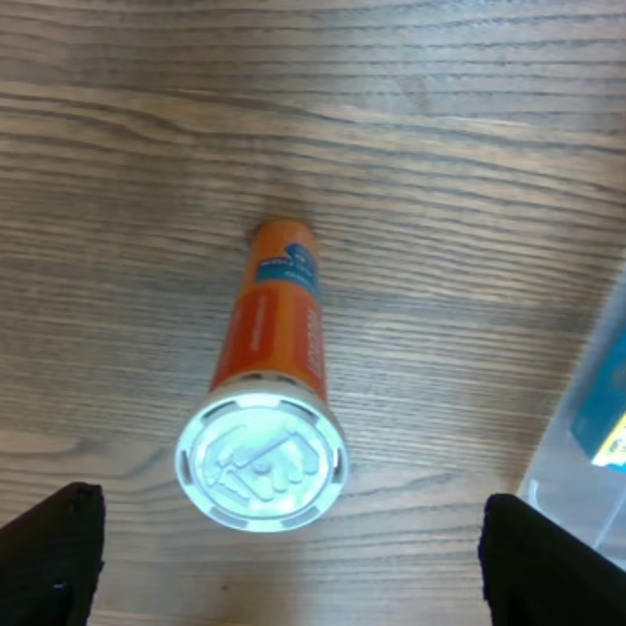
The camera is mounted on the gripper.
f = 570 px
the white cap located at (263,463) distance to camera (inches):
4
